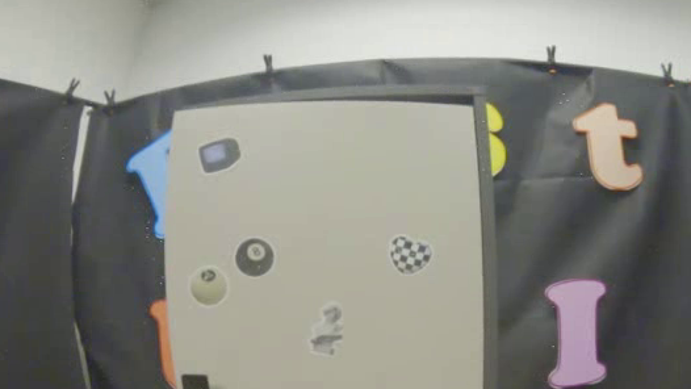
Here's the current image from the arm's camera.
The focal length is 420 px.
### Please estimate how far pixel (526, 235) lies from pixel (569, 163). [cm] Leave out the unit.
25.3

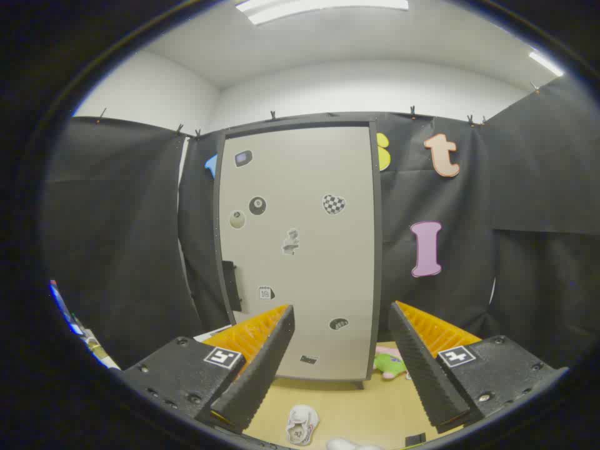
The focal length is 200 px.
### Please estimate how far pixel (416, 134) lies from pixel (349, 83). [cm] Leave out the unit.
68.2

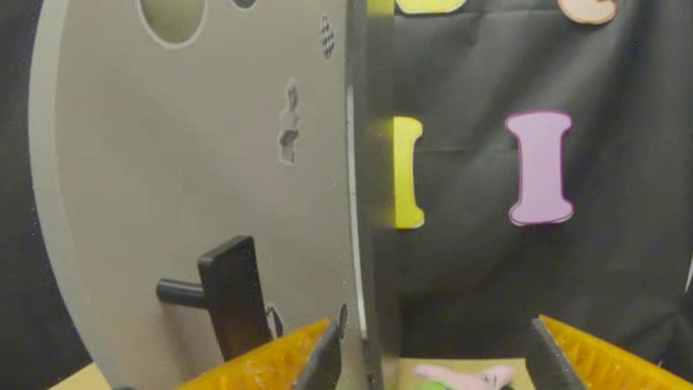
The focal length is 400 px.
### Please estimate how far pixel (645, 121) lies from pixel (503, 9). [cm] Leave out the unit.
52.3

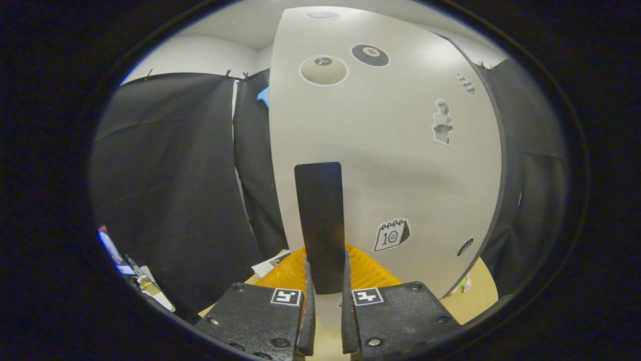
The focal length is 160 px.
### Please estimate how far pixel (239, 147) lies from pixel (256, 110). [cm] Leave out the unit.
23.9

